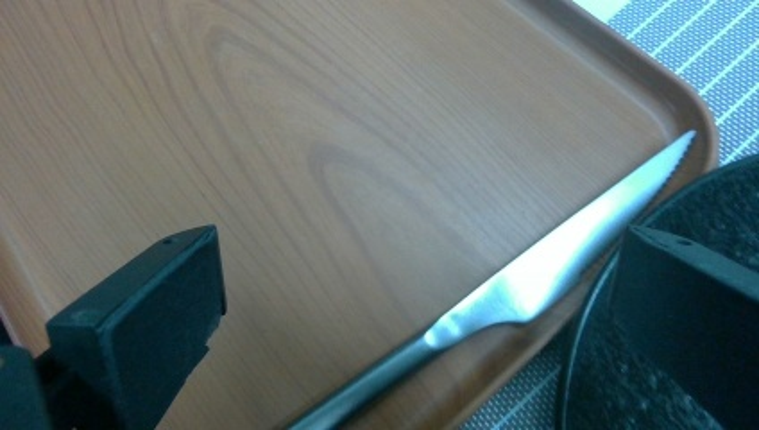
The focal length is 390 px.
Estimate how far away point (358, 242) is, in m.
0.16
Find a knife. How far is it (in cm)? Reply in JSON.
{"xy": [536, 278], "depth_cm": 14.4}
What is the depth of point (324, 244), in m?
0.16
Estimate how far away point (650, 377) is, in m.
0.12
